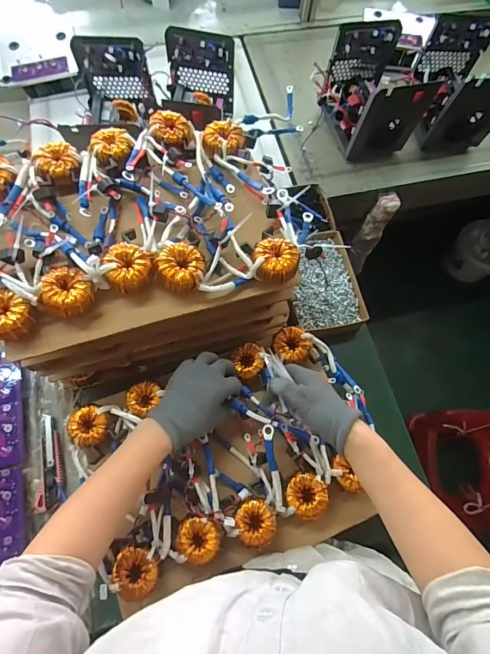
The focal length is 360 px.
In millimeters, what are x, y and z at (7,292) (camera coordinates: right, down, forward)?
(-289, -42, 435)

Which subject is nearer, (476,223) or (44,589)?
(44,589)

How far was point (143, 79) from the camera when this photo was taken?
2.565 ft

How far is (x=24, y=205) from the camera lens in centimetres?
48.1

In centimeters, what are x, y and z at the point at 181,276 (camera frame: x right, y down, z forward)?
(-7.9, -6.4, 44.6)

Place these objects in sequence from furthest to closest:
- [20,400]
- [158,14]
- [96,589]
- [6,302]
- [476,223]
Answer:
[476,223]
[158,14]
[20,400]
[96,589]
[6,302]

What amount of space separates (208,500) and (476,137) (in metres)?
1.00

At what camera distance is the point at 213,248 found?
478mm

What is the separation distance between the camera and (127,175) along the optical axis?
1.607 feet

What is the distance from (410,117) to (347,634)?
0.91 meters

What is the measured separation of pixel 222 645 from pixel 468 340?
1734 millimetres

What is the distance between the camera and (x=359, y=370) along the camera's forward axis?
0.70 meters

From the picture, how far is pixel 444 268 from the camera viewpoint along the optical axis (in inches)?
62.55

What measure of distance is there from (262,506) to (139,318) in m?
0.30

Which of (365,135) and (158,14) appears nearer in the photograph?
(365,135)

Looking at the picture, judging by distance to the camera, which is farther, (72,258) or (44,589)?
(72,258)

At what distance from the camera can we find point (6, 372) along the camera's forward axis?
2.105 feet

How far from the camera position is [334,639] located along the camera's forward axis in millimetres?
252

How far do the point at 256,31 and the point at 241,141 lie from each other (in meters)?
0.78

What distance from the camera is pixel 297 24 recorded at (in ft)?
3.46

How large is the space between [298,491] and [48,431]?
440mm

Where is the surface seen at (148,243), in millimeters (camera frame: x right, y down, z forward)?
(-127, -110, 472)

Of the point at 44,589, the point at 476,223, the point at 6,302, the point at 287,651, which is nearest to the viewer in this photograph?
the point at 287,651
